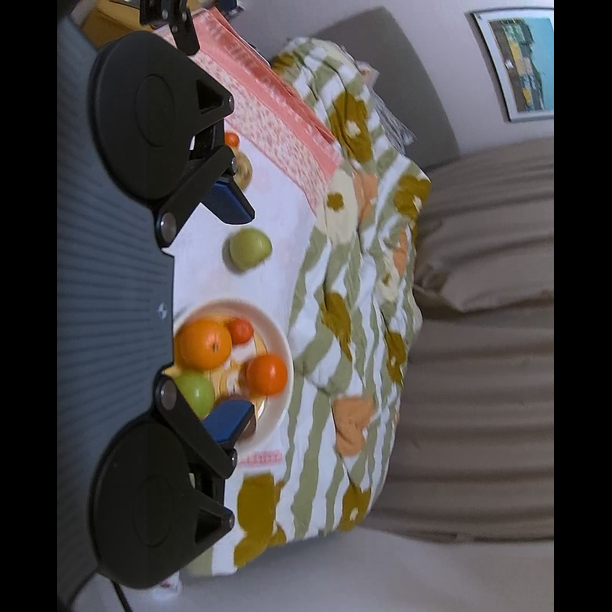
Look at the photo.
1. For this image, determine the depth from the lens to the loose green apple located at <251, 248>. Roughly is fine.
13 inches.
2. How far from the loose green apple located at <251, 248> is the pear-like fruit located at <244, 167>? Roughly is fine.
4 inches.
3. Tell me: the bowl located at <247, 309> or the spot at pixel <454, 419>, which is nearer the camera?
The bowl located at <247, 309>.
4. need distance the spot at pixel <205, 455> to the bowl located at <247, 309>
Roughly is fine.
11 inches.
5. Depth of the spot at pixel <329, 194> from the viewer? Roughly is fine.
35 inches.
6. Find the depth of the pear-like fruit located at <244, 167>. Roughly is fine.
12 inches.
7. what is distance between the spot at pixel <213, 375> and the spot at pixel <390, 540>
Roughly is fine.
46 inches.
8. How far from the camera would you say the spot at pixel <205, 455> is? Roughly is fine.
3 inches.
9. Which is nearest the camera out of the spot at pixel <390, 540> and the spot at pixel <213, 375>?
The spot at pixel <213, 375>.
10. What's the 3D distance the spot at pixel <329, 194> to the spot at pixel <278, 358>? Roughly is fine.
27 inches.
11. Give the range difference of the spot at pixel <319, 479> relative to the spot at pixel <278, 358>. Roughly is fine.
14 inches.
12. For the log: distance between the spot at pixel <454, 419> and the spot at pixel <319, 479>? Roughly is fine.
30 inches.
